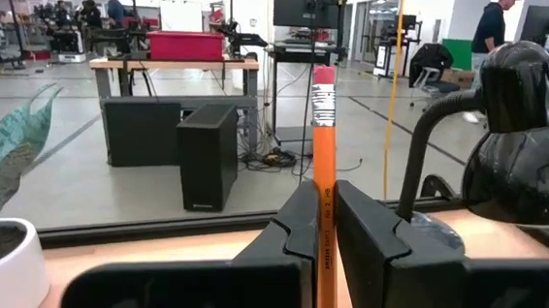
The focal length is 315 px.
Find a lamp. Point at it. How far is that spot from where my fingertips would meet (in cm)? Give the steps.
Where the fingertips would meet: at (324, 191), depth ≈ 11.0 cm
Lamp: at (535, 166), depth ≈ 27.5 cm
Ahead = object depth - fingertip depth = 27.5 - 11.0 = 16.5 cm
Right of the fingertips ≈ 20.3 cm
Down from the fingertips ≈ 0.8 cm
Distance = √(ahead² + right² + down²) = √(16.5² + 20.3² + 0.8²) = 26.2 cm
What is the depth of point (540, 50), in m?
0.275
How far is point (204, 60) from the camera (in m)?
2.400
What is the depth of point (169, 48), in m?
2.346
